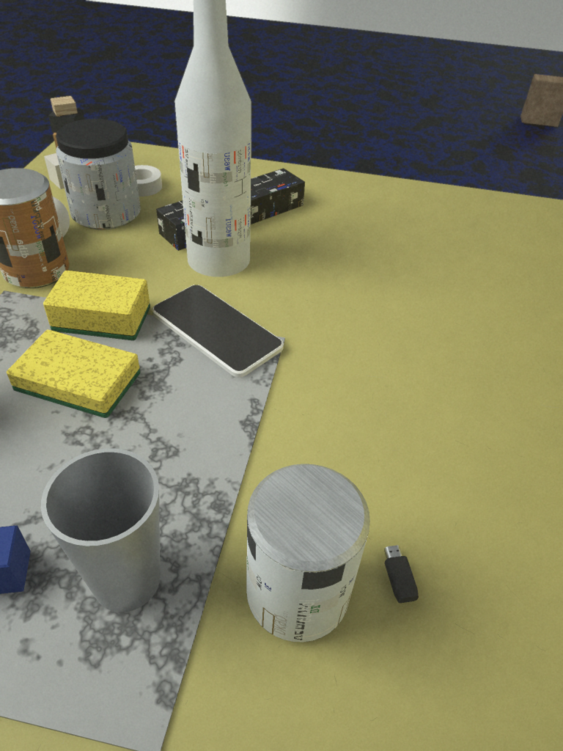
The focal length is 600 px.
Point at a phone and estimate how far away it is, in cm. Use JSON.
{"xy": [218, 330], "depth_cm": 61.8}
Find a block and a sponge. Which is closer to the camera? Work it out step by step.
Block: pixel (64, 105), depth: about 77.7 cm
Sponge: pixel (97, 305), depth: about 59.2 cm
Comparison: 59.2 < 77.7
Answer: sponge
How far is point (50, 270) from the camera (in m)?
0.66
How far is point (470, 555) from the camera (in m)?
0.46
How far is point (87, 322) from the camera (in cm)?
60.1
